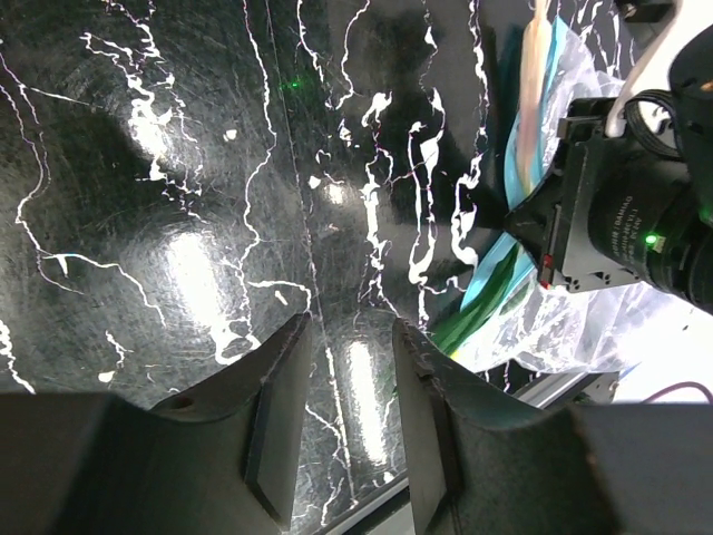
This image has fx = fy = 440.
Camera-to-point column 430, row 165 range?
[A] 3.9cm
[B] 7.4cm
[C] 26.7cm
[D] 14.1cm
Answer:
C
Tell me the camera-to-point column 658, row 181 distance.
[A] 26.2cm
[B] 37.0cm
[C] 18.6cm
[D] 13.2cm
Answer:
C
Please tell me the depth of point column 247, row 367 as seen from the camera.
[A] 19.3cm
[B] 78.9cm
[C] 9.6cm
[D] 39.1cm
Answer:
C
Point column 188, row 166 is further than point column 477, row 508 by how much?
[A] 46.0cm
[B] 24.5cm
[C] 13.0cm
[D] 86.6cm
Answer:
C
